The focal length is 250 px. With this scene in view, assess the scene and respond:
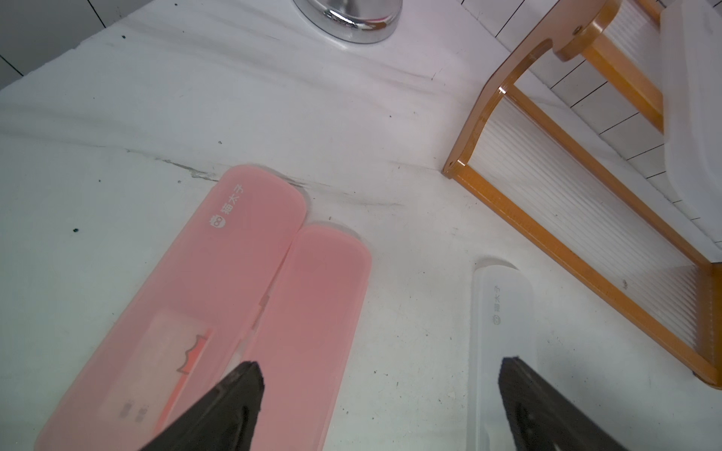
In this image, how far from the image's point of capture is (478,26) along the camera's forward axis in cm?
39.4

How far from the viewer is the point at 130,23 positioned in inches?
8.81

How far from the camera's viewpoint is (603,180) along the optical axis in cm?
38.8

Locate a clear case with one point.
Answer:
(504, 312)

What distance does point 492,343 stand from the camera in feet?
0.890

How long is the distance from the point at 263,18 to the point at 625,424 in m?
0.611

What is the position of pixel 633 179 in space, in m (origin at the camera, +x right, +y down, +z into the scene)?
(0.462, -0.079, 0.446)

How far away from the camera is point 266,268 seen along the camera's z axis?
0.680 feet

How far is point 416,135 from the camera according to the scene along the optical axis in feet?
0.992

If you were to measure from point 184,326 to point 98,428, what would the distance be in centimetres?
6.4

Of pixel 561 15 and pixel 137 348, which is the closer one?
pixel 137 348

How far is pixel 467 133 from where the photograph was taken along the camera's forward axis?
11.57 inches

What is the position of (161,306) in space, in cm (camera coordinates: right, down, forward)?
(-14.7, 5.2, 17.7)

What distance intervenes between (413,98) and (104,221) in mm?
317

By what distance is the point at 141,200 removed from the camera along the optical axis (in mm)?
196

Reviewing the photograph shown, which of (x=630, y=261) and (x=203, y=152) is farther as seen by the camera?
(x=630, y=261)

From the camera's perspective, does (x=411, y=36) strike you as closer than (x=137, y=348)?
No

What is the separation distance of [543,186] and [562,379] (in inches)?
8.88
